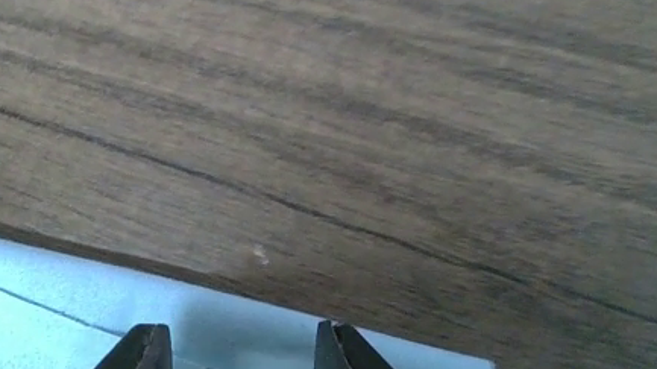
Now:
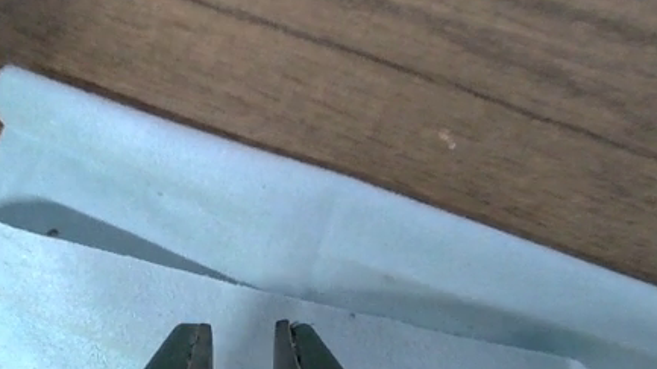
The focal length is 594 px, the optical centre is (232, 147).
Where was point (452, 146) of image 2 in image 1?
[266, 262]
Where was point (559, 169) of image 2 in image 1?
[370, 282]
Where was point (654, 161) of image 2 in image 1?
[464, 269]
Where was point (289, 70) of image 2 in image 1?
[102, 186]
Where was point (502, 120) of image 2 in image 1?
[315, 232]
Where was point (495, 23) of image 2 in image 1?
[307, 127]
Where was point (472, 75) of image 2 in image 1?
[285, 184]
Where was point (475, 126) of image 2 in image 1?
[288, 239]
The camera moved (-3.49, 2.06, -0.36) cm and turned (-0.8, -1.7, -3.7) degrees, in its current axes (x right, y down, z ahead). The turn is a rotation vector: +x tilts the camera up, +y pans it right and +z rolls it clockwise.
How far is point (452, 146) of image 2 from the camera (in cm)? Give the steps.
Match in image 1: (266, 262)
Lens distortion: small
Without the rotation = (266, 262) rotated by (0.8, 1.7, 3.7) degrees = (276, 256)
Parallax in x = 276 - 452 = -176 px
Pixels from centre = 276 - 232 = 44 px
Depth = (focal length · move right - pixels from centre · move ahead) / parallax = (594 · (-3.49) - 44 · (-0.36)) / (-176) = (-2073.06 - (-15.84)) / (-176) = -2057.22 / (-176) = 11.7 cm
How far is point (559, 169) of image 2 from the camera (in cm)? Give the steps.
Match in image 1: (370, 282)
Lens distortion: small
Without the rotation = (370, 282) rotated by (0.8, 1.7, 3.7) degrees = (379, 283)
Parallax in x = 379 - 559 = -180 px
Pixels from centre = 379 - 232 = 147 px
Depth = (focal length · move right - pixels from centre · move ahead) / parallax = (594 · (-3.49) - 147 · (-0.36)) / (-180) = (-2073.06 - (-52.92)) / (-180) = -2020.14 / (-180) = 11.2 cm
